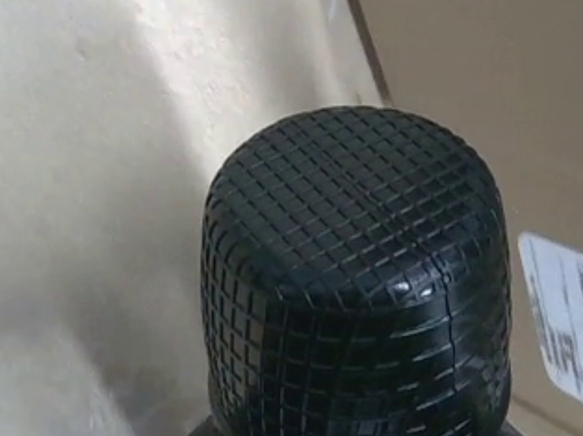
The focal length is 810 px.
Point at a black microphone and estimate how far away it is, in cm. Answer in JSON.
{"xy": [355, 303], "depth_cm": 9.1}
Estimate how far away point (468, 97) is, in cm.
16.7
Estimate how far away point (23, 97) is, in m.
0.147
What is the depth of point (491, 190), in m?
0.102
